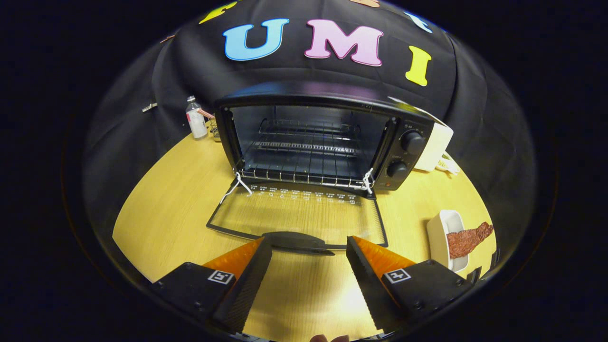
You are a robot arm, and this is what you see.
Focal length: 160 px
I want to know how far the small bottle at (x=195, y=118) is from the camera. It's roughly 40 cm from the lens.
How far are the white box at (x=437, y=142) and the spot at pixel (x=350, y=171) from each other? That's roughly 27 cm.
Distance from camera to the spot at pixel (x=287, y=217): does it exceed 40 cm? No.
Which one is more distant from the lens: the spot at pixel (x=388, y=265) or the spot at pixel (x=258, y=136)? I think the spot at pixel (x=258, y=136).
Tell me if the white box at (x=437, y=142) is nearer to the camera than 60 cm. Yes.
